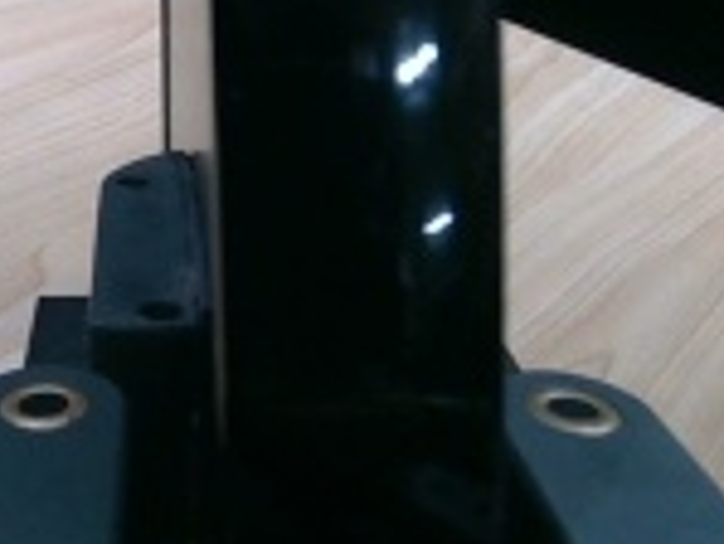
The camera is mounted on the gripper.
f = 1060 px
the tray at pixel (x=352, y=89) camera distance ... 6 cm.
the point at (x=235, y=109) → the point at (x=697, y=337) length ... 30 cm.
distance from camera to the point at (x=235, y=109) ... 6 cm.
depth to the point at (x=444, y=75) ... 6 cm.
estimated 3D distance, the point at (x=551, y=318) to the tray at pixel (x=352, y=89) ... 28 cm.
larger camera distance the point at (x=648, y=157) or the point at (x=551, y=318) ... The point at (x=648, y=157).
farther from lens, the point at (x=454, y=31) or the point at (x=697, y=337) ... The point at (x=697, y=337).
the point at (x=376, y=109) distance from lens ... 6 cm.
